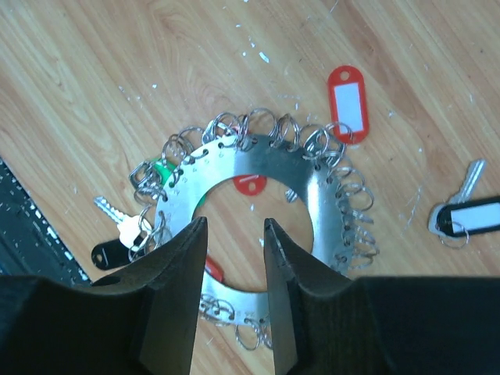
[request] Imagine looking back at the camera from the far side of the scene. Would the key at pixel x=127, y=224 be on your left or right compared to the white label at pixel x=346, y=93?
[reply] right
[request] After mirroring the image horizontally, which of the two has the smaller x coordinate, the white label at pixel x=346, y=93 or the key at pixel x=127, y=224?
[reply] the white label
